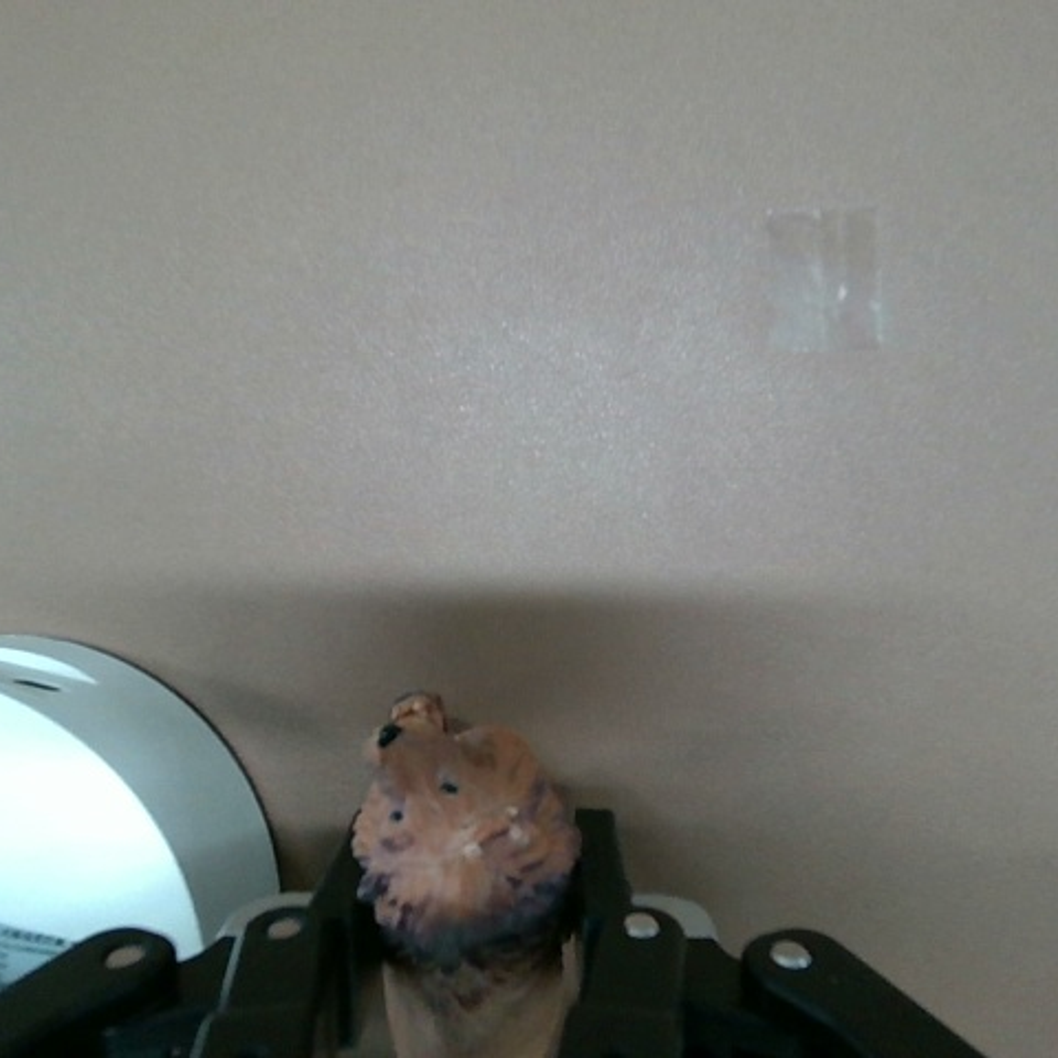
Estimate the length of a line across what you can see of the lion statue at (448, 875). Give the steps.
Real size ≈ 3.1 cm
Edges: (360, 875), (574, 875)
Size in pixels = 574 - 360 = 214 px
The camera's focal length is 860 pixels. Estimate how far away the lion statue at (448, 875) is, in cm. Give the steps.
Depth = focal length · real size / size in pixels = 860 · 3.1 / 214 = 12.5 cm
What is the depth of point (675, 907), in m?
0.140
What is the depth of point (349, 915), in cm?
12.5
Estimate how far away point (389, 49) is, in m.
0.176
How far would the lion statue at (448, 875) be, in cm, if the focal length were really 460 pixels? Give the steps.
Depth = focal length · real size / size in pixels = 460 · 3.1 / 214 = 6.7 cm
